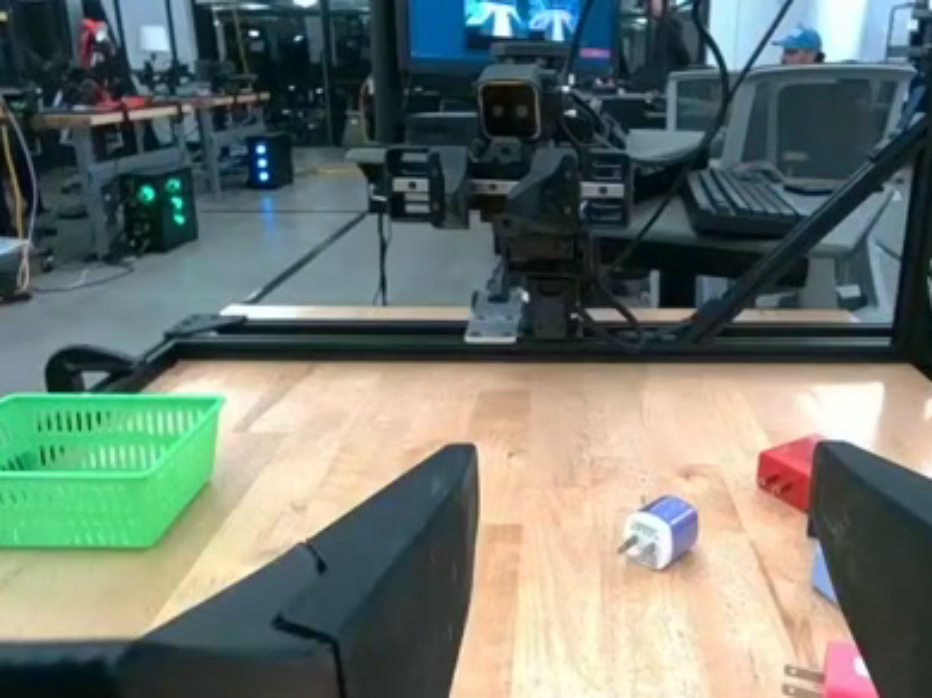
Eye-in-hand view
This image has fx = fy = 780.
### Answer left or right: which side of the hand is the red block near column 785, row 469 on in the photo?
Right

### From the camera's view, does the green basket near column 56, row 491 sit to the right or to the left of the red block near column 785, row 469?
Left

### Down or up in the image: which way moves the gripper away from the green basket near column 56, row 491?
Up

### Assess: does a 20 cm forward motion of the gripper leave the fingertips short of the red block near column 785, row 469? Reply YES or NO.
YES

